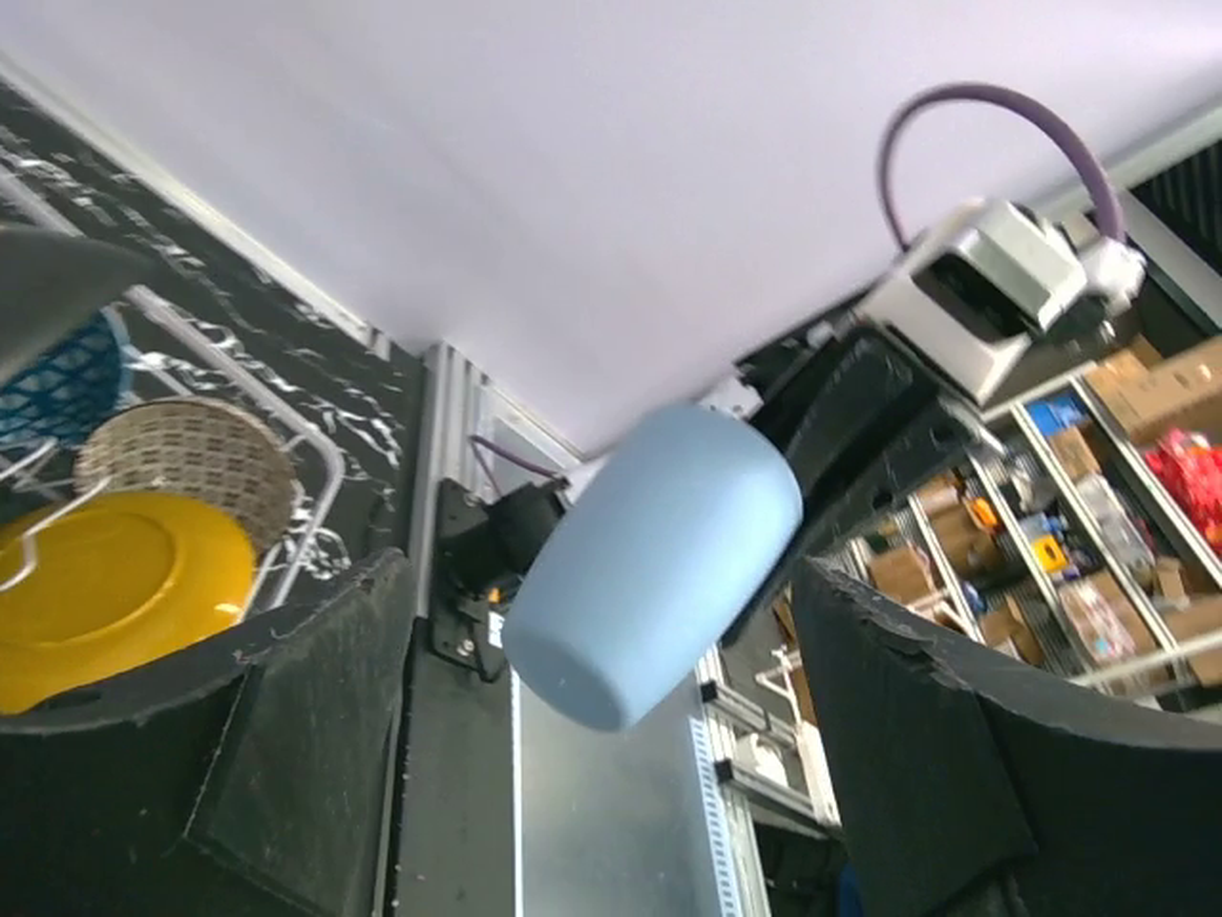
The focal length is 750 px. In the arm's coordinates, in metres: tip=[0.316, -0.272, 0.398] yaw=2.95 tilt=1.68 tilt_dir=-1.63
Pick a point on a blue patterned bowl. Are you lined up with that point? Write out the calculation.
Blue patterned bowl: pixel (58, 373)
Spot straight below the gripper: left of the picture
Offset right in the picture ≈ -0.104 m, ignoring height (the point only appears right of the landing spot because of the viewpoint)
Offset up in the picture ≈ 0.249 m
Picture right, in the arm's axes = (cos(yaw), sin(yaw)) = (cos(2.95), sin(2.95)) = (-0.982, 0.190)
Picture up, in the arm's axes = (-sin(yaw), cos(yaw)) = (-0.190, -0.982)
Move = offset right × picture right + offset up × picture up = -0.104 × (-0.982, 0.190) + 0.249 × (-0.190, -0.982) = (0.055, -0.264) m
Goal = tip + move = (0.316, -0.272) + (0.055, -0.264) = (0.371, -0.536) m
Distance to move = √(0.055² + (-0.264)²) = 0.270 m
Lined up (within 0.02 m)? 0.270 ≥ 0.02, so no
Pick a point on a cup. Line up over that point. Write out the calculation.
Cup: pixel (650, 564)
Spot straight below the gripper: left of the picture
Offset right in the picture ≈ 0.059 m
Offset up in the picture ≈ 0.059 m
Picture right, in the arm's axes = (cos(yaw), sin(yaw)) = (cos(2.95), sin(2.95)) = (-0.982, 0.190)
Picture up, in the arm's axes = (-sin(yaw), cos(yaw)) = (-0.190, -0.982)
Move = offset right × picture right + offset up × picture up = 0.059 × (-0.982, 0.190) + 0.059 × (-0.190, -0.982) = (-0.069, -0.047) m
Goal = tip + move = (0.316, -0.272) + (-0.069, -0.047) = (0.247, -0.319) m
Distance to move = √((-0.069)² + (-0.047)²) = 0.083 m
Lined up already (within 0.02 m)? 0.083 ≥ 0.02, so no
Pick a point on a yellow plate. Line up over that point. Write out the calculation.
Yellow plate: pixel (105, 583)
Spot straight below the gripper: left of the picture
Offset right in the picture ≈ -0.026 m, ignoring height (the point only appears right of the landing spot because of the viewpoint)
Offset up in the picture ≈ 0.134 m
Picture right, in the arm's axes = (cos(yaw), sin(yaw)) = (cos(2.95), sin(2.95)) = (-0.982, 0.190)
Picture up, in the arm's axes = (-sin(yaw), cos(yaw)) = (-0.190, -0.982)
Move = offset right × picture right + offset up × picture up = -0.026 × (-0.982, 0.190) + 0.134 × (-0.190, -0.982) = (0.000, -0.137) m
Goal = tip + move = (0.316, -0.272) + (0.000, -0.137) = (0.316, -0.409) m
Distance to move = √(0.000² + (-0.137)²) = 0.137 m
Lined up already (within 0.02 m)? 0.137 ≥ 0.02, so no
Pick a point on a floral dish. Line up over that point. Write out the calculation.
Floral dish: pixel (191, 459)
Spot straight below the gripper: left of the picture
Offset right in the picture ≈ -0.025 m, ignoring height (the point only appears right of the landing spot because of the viewpoint)
Offset up in the picture ≈ 0.235 m
Picture right, in the arm's axes = (cos(yaw), sin(yaw)) = (cos(2.95), sin(2.95)) = (-0.982, 0.190)
Picture up, in the arm's axes = (-sin(yaw), cos(yaw)) = (-0.190, -0.982)
Move = offset right × picture right + offset up × picture up = -0.025 × (-0.982, 0.190) + 0.235 × (-0.190, -0.982) = (-0.020, -0.236) m
Goal = tip + move = (0.316, -0.272) + (-0.020, -0.236) = (0.296, -0.508) m
Distance to move = √((-0.020)² + (-0.236)²) = 0.237 m
Lined up already (within 0.02 m)? 0.237 ≥ 0.02, so no
